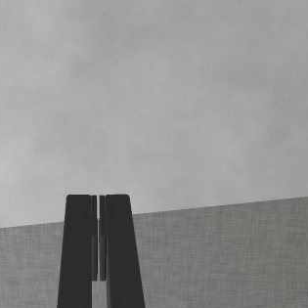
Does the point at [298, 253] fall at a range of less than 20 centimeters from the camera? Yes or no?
no
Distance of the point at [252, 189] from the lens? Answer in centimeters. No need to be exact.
32
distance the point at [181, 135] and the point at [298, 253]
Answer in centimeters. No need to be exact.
13
